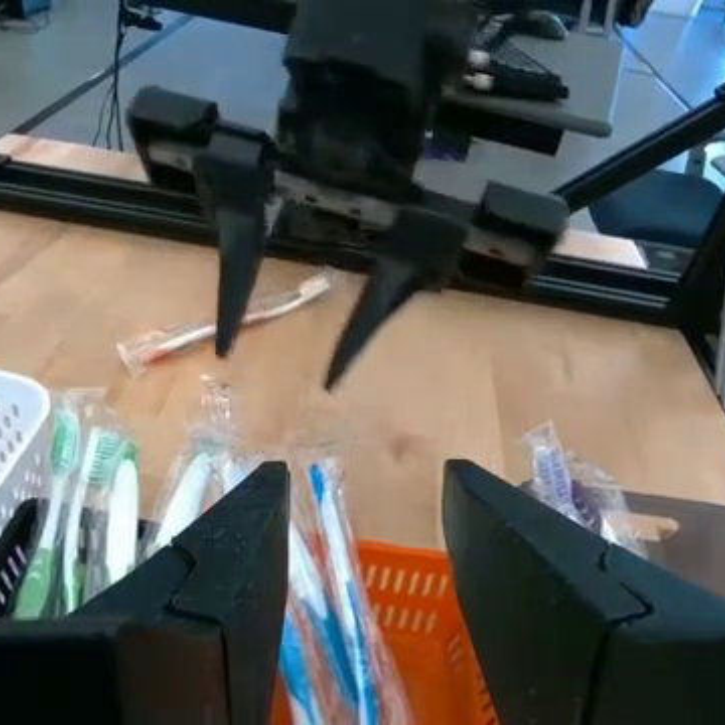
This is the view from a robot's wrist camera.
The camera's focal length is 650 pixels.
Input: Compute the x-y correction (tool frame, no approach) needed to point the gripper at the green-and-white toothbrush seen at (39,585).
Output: Left 12.5 cm, down 13.0 cm
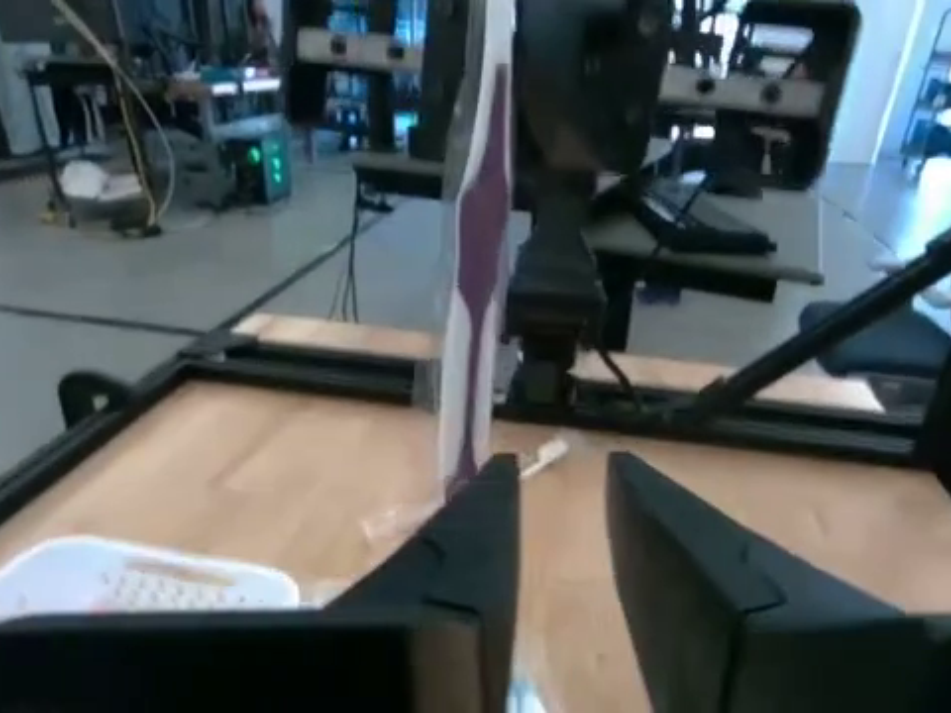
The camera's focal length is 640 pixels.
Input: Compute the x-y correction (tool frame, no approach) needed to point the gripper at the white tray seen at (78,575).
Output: Left 22.5 cm, down 15.7 cm
